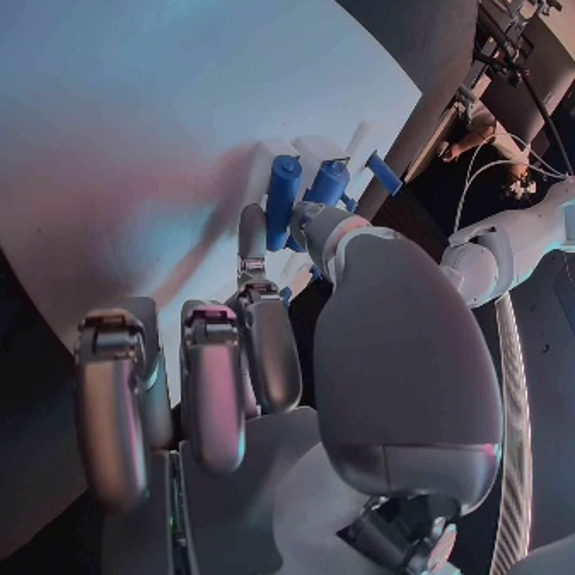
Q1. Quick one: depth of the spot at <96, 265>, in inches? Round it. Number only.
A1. 3

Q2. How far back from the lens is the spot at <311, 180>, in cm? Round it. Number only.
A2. 13

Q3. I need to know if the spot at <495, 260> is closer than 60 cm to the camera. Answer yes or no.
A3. Yes.

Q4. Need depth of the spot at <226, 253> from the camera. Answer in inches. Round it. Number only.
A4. 6

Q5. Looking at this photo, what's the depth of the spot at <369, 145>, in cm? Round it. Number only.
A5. 20

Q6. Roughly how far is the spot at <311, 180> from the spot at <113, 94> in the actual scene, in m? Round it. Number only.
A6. 0.11

